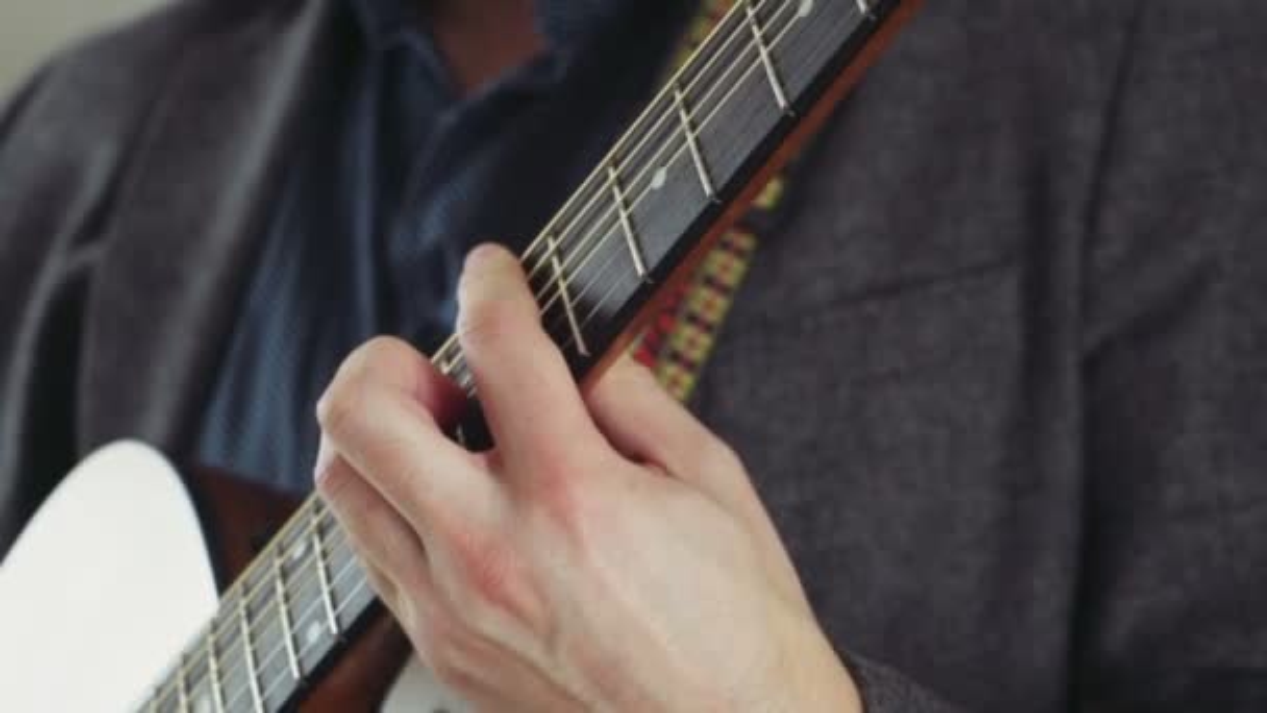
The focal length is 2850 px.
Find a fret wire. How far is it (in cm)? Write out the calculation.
Position in the image: (284, 618)
Edge pixels: (274, 551), (296, 680)
Apparent span = sqrt((296 - 274)^2 + (680 - 551)^2) = 131 px
Physical span: about 5.0 cm
Depth = focal length * physical span / apparent span = 2850 * 5.0 / 131 = 108.8 cm
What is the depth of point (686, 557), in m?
0.961
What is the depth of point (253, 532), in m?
1.200
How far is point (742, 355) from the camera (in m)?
1.290
